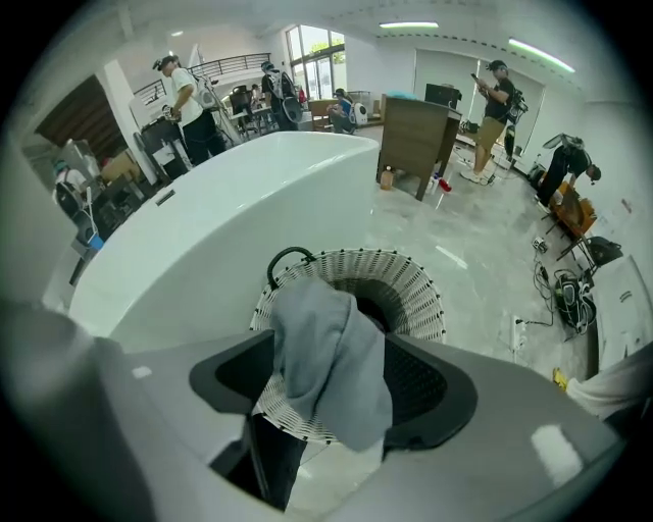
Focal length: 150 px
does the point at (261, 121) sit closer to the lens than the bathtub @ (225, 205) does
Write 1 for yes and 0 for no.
0
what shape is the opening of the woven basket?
it's round.
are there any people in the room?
yes, there are several people in the background.
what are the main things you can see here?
a gripper, cloth, woven basket, big white tub, furniture, cables and people
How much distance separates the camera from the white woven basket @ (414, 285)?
37.2 cm
